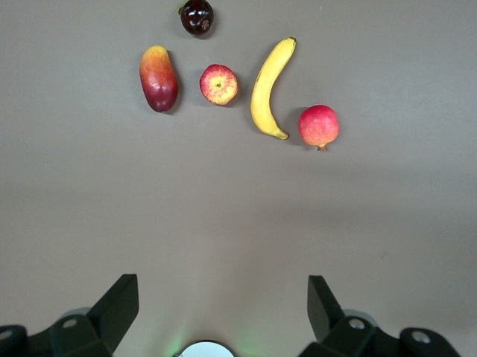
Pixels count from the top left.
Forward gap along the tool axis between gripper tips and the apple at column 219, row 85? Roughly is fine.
About 15 inches
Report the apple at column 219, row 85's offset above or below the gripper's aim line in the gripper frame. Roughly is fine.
8 inches up
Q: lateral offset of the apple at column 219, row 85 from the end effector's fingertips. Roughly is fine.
1 inch left
